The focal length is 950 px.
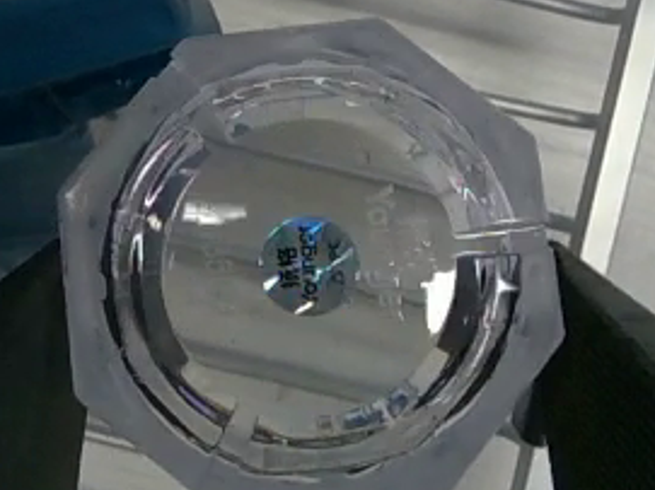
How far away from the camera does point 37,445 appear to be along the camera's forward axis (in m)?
0.110

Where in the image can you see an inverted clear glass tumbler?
[303, 237]

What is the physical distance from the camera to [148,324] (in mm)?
127

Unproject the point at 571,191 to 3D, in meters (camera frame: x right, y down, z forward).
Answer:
(0.066, -0.015, 0.258)

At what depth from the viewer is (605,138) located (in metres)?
0.189

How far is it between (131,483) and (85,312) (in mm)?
154

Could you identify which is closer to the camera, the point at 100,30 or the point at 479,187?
the point at 479,187

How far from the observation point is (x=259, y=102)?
125mm

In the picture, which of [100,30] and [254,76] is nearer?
[254,76]

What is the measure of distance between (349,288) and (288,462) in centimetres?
2.4

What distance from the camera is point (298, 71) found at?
12.5 centimetres

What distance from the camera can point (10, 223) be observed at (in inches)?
6.24

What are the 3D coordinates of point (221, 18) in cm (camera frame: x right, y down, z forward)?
(-2.9, -6.2, 25.3)

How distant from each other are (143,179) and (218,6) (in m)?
0.140

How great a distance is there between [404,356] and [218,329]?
0.025 metres

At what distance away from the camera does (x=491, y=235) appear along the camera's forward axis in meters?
0.125

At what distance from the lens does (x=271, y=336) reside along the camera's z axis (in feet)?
0.425
